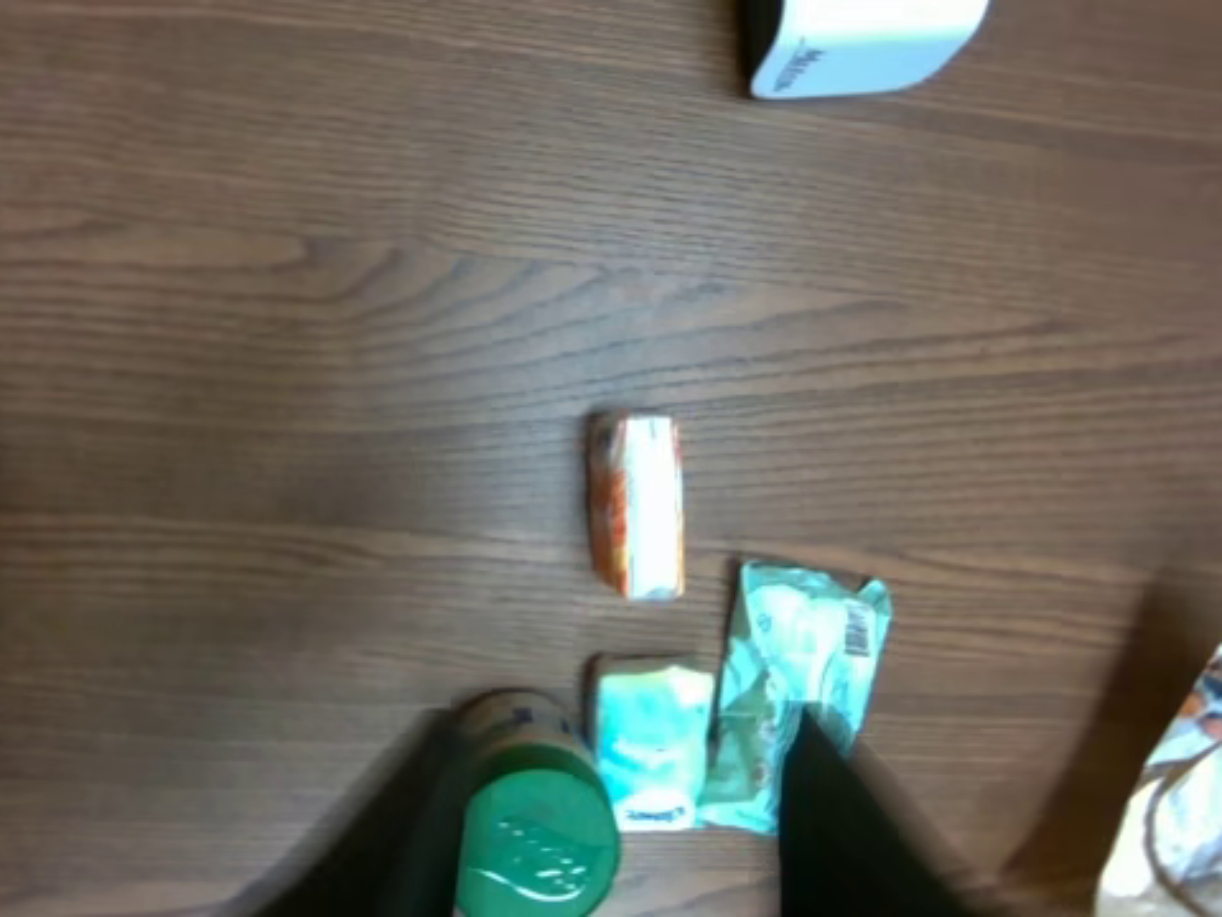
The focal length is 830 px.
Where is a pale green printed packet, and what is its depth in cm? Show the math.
Position in the image: (808, 635)
Edge pixels: (719, 688), (864, 714)
Apparent size = sqrt((864 - 719)**2 + (714 - 688)**2) = 147 px
Physical size ~ 6.6 cm
Depth = focal length * physical size / apparent size = 830 * 6.6 / 147 = 37.3 cm
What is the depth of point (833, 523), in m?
0.400
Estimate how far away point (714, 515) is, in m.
0.389
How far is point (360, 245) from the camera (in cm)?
35.5
